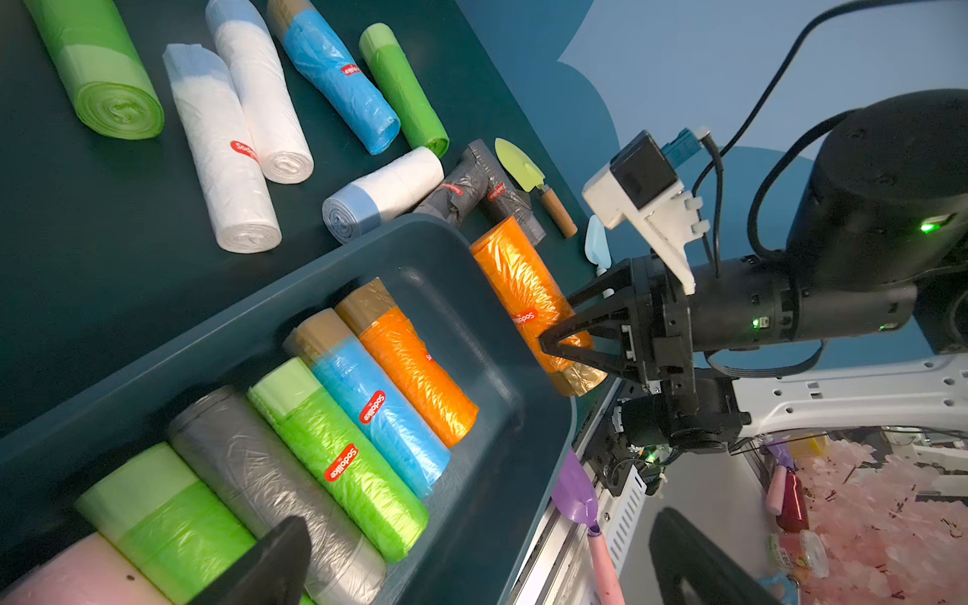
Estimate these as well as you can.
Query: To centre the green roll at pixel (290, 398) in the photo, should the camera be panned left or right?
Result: left
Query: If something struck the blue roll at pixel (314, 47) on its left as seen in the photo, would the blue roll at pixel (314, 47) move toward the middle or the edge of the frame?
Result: the middle
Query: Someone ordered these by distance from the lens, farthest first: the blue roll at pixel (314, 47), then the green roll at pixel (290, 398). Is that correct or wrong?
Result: correct
